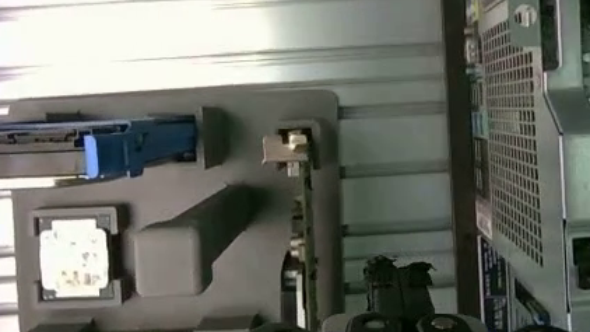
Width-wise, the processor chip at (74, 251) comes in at four centimetres.
